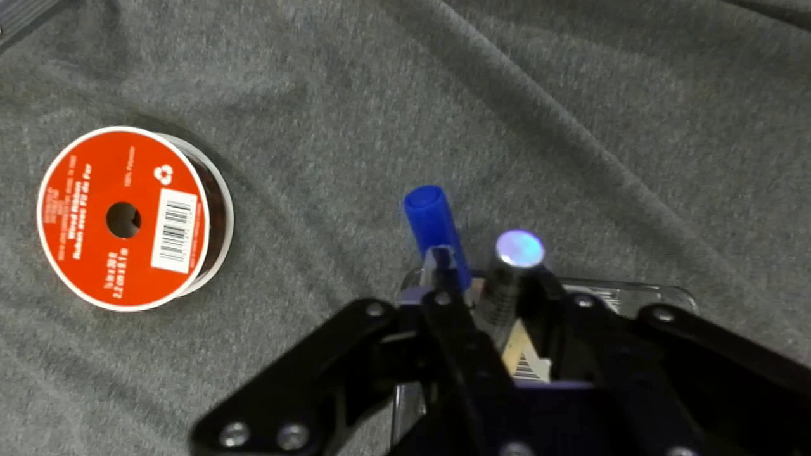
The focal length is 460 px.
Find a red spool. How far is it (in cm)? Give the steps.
Position in the image: (149, 221)
Endpoints: (45, 252), (221, 178)
Span in pixels = sqrt((221 - 45)**2 + (252 - 178)**2) = 191 px
Actual span ~ 10.6 cm
Depth = focal length * actual span / span in pixels = 460 * 10.6 / 191 = 25.5 cm
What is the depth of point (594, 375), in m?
0.10
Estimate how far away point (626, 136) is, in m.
0.26
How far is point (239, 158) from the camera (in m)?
0.27
